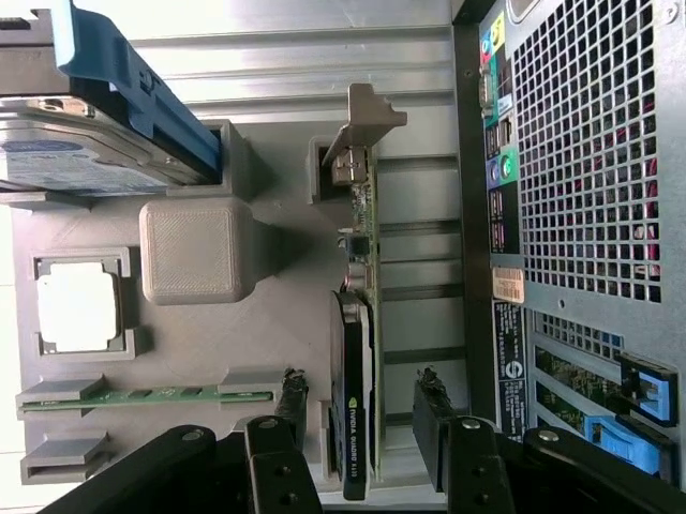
whether the gpu at (x=356, y=365) is farther from the viewer than point (x=662, y=58)
1. Yes 2. No
1.
What's the camera's distance to point (x=43, y=295)?
1. 9 in 2. 19 in
1.
Looking at this photo, what's the depth of point (x=391, y=406)?
1. 10 in 2. 19 in
1.
Guess how far point (x=504, y=74) is from the lens.
1. 36 in 2. 8 in 3. 4 in 4. 17 in
2.
What is the distance between the camera and point (x=586, y=218)?
1. 10 in 2. 4 in 3. 2 in 4. 6 in
4.
For this image, determine the depth of point (x=195, y=361).
1. 10 in 2. 6 in 3. 16 in
1.
How far are point (x=662, y=58) and the gpu at (x=356, y=365) from each other?
1. 6 in 2. 4 in
1.
